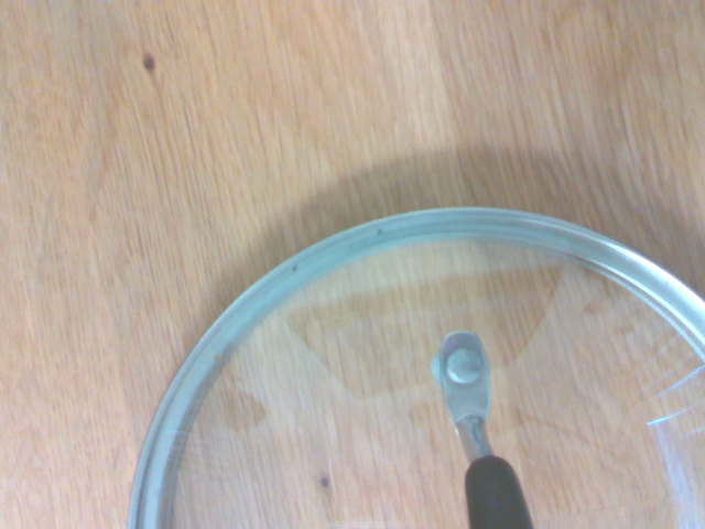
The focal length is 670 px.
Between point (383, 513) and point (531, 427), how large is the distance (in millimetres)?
47

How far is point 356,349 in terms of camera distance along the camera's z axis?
185 mm

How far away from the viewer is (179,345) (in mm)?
186

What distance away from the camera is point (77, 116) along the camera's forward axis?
18.7 cm

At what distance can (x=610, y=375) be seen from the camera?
0.184m

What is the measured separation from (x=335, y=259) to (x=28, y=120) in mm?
94

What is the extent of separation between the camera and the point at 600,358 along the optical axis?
184 mm

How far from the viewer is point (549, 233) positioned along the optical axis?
0.179 m

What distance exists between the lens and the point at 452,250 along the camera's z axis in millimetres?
184

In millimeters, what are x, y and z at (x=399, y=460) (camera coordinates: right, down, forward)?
(12, 56, 185)

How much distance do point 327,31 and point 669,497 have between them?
159 mm

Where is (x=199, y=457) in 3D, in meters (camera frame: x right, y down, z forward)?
(-0.042, 0.055, 0.185)

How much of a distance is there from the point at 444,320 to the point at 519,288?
0.88 inches

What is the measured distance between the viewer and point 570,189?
18.5cm

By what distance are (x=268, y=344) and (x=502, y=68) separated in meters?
0.100

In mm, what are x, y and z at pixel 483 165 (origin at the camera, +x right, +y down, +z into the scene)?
(36, -26, 186)

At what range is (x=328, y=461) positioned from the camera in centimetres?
18.5
